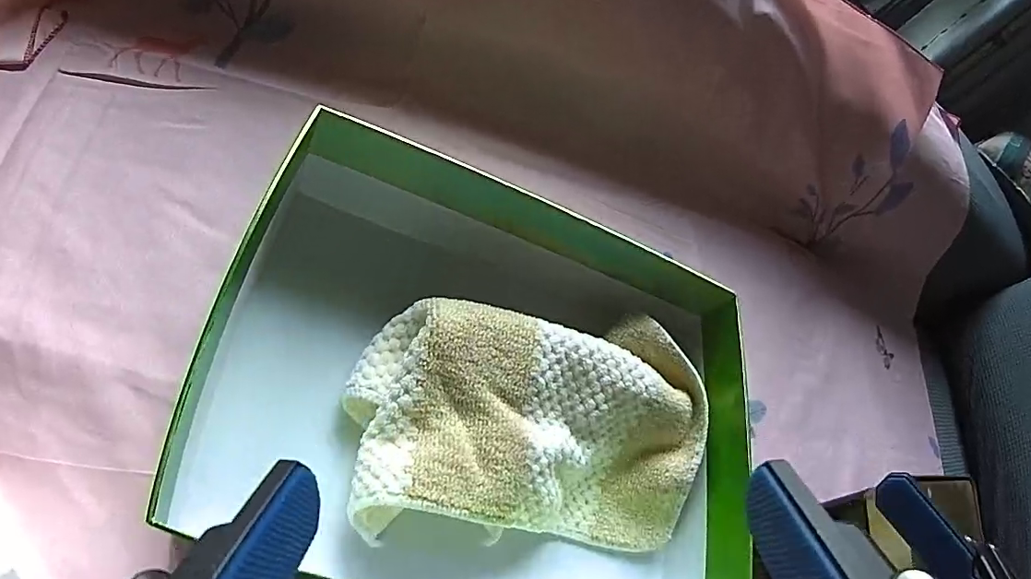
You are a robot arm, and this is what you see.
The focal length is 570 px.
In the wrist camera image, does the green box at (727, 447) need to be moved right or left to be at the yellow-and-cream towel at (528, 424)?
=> Left.
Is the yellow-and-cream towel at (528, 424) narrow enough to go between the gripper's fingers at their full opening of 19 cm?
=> Yes.
